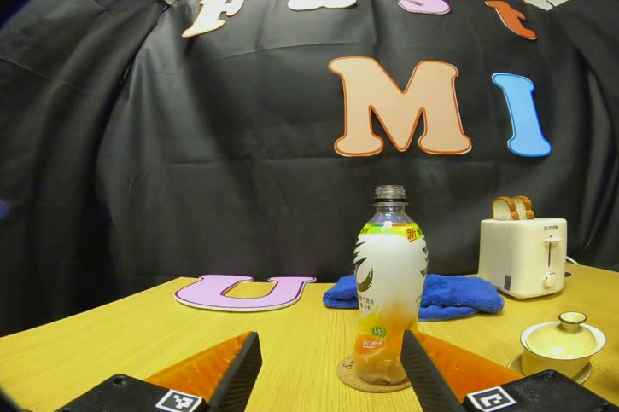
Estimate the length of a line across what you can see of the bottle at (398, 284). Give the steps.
Actual size ≈ 6.0 cm
Edges: (357, 284), (423, 284)
Size in pixels = 423 - 357 = 66 px
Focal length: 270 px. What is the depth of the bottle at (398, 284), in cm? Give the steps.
Depth = focal length × actual size / size in pixels = 270 × 6.0 / 66 = 24.5 cm
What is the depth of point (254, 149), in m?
0.717
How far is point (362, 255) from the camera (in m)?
0.239
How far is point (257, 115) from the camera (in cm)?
70.5
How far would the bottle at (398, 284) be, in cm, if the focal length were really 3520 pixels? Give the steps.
Depth = focal length × actual size / size in pixels = 3520 × 6.0 / 66 = 320.0 cm
